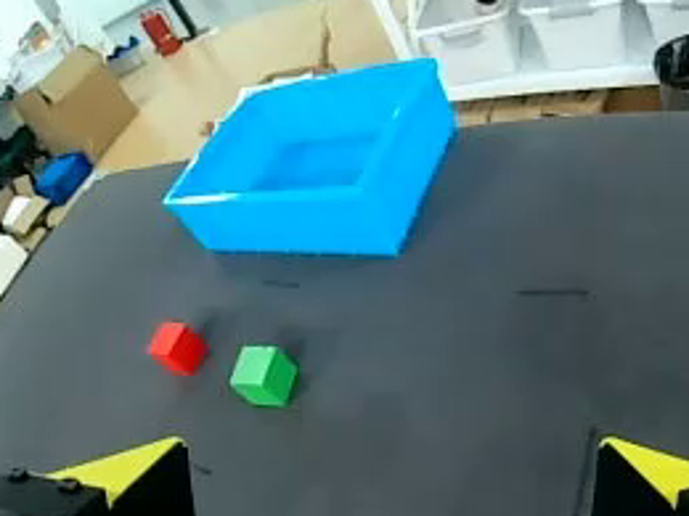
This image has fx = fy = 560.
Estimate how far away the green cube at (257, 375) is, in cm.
37.6
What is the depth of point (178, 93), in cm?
310.1
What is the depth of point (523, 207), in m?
0.402
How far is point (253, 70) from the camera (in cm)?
282.2
